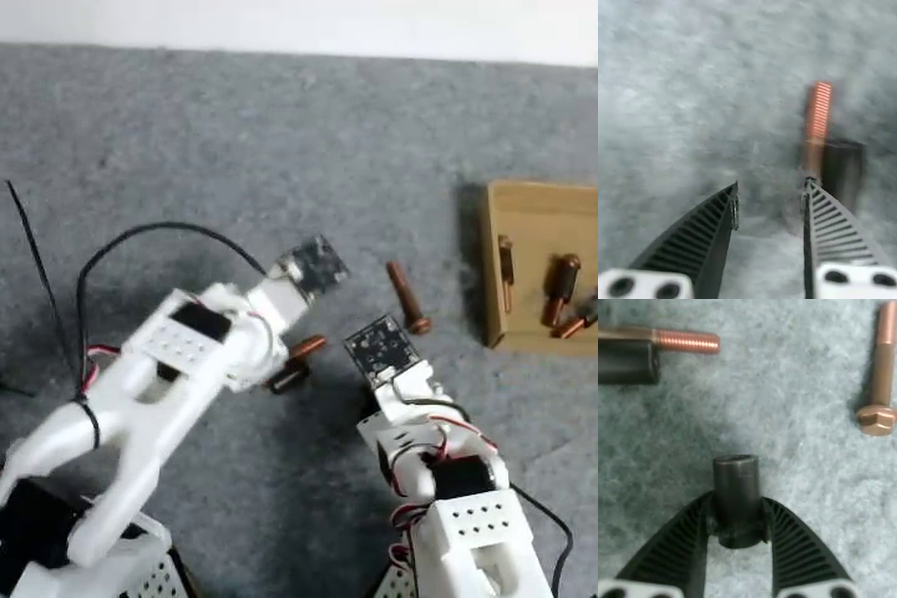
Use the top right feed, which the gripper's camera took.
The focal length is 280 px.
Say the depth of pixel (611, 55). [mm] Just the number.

186

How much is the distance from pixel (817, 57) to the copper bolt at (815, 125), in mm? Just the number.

37

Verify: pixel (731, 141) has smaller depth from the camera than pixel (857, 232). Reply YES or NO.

NO.

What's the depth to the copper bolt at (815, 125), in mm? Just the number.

149

